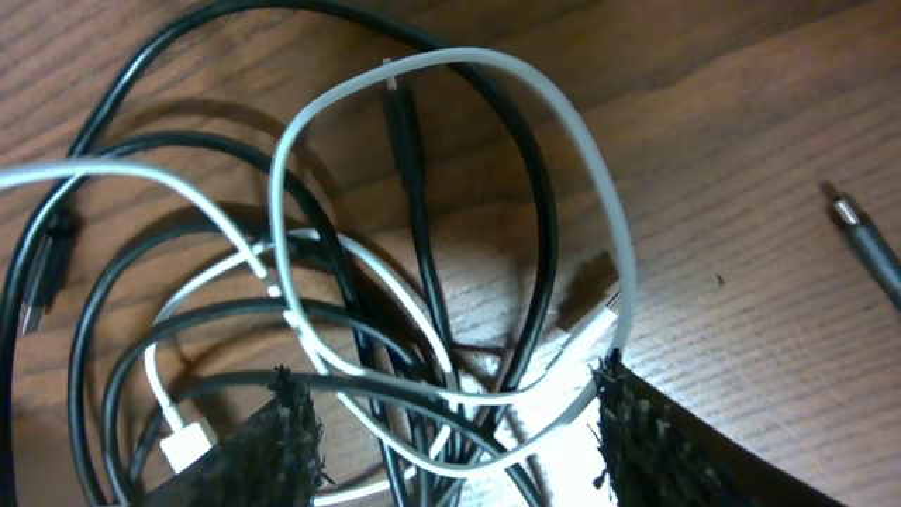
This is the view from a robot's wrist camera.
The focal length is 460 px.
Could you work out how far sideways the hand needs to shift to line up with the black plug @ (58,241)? Left: 12.5 cm
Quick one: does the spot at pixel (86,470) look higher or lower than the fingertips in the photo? Lower
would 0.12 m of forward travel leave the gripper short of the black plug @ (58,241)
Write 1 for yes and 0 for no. 0
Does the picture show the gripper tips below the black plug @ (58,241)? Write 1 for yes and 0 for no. 1
